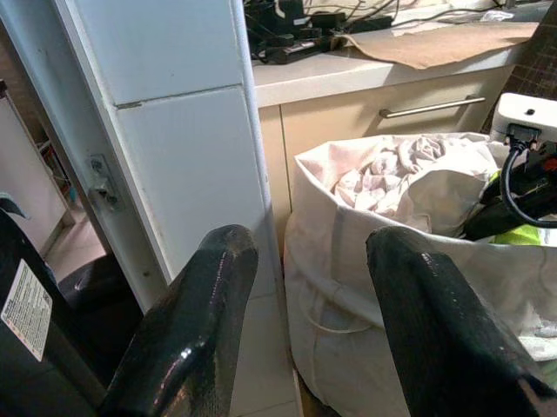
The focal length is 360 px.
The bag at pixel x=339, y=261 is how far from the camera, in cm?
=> 34.7cm
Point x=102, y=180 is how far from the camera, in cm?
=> 33.8cm
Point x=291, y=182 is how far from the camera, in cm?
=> 70.1cm
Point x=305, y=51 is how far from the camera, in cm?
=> 76.9cm
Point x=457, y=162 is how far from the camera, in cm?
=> 46.2cm
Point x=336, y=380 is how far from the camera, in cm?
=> 42.4cm
